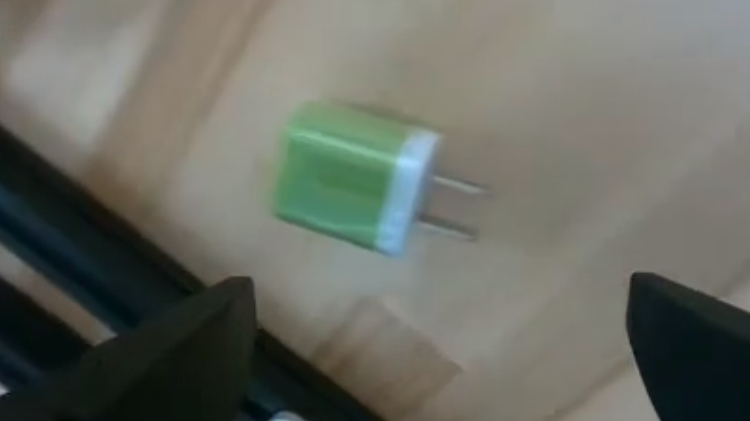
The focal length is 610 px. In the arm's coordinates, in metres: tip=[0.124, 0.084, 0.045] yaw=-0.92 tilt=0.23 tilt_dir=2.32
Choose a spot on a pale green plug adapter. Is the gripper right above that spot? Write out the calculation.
Pale green plug adapter: at (358, 160)
Going straight down, the gripper lands at: (476, 184)
Error right in the image ≈ -0.025 m
Error up in the image ≈ 0.014 m
Image right, in the arm's axes = (cos(yaw), sin(yaw)) = (cos(-0.92), sin(-0.92)) = (0.606, -0.796)
Image up, in the arm's axes = (-sin(yaw), cos(yaw)) = (0.796, 0.606)
Move = error right · image right + error up · image up = -0.025 · (0.606, -0.796) + 0.014 · (0.796, 0.606) = (-0.004, 0.028) m
New position = tip + move = (0.124, 0.084) + (-0.004, 0.028) = (0.120, 0.112) m
Distance to move = √((-0.004)² + 0.028²) = 0.028 m
Lined up (within 0.02 m)? 0.028 ≥ 0.02, so no
